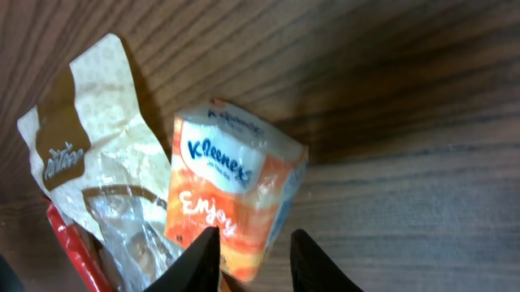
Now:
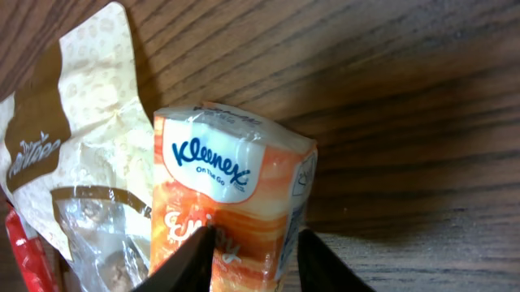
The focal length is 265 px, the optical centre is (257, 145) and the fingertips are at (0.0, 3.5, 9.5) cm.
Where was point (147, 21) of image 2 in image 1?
[140, 49]
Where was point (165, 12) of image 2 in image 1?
[154, 42]
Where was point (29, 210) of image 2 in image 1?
[65, 204]
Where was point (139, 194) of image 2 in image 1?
[150, 188]
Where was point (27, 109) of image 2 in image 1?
[50, 122]
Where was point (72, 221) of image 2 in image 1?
[101, 212]
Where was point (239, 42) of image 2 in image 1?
[222, 62]
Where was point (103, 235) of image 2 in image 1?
[127, 221]
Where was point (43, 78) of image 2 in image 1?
[61, 97]
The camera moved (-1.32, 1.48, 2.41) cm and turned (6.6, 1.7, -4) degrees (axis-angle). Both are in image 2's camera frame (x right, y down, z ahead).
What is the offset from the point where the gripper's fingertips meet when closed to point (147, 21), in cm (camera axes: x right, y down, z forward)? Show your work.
Match in image 1: (140, 49)
Lens distortion: small
Corrected for the turn = (140, 49) rotated by (-6.6, -1.7, 4) degrees = (141, 73)
Shift in y = 73 - 21 = 52 px
Pixels from centre = 73 - 145 = -72 px
Depth = (focal length · move down - pixels from centre · move ahead) / shift = (265 · 1.48 - (-72) · 2.41) / 52 = (392.2 - (-173.52)) / 52 = 565.72 / 52 = 10.9 cm
Right of the camera = (x - centre x) · depth / focal length = (147 - 257) · 10.9 / 265 = -4.5 cm
Down from the camera = (y - centre y) · depth / focal length = (21 - 145) · 10.9 / 265 = -5.1 cm
From the fingertips = (right, down, depth) - fingertips = (-4.5, -5.1, 10.9) - (0.0, 3.5, 9.5) = (-4.5, -8.6, 1.4) cm
Would the fingertips close on that exact spot? no
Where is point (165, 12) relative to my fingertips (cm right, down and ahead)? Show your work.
Match in image 1: (154, 42)
Lens distortion: small
Corrected for the turn = (154, 42) rotated by (-6.6, -1.7, 4) degrees = (155, 68)
Shift in y = 68 - 12 = 56 px
Pixels from centre = 68 - 145 = -77 px
Depth = (focal length · move down - pixels from centre · move ahead) / shift = (265 · 1.48 - (-77) · 2.41) / 56 = (392.2 - (-185.57)) / 56 = 577.77 / 56 = 10.3 cm
Right of the camera = (x - centre x) · depth / focal length = (165 - 257) · 10.3 / 265 = -3.6 cm
Down from the camera = (y - centre y) · depth / focal length = (12 - 145) · 10.3 / 265 = -5.2 cm
From the fingertips = (right, down, depth) - fingertips = (-3.6, -5.2, 10.3) - (0.0, 3.5, 9.5) = (-3.6, -8.7, 0.8) cm
Would the fingertips close on that exact spot? no
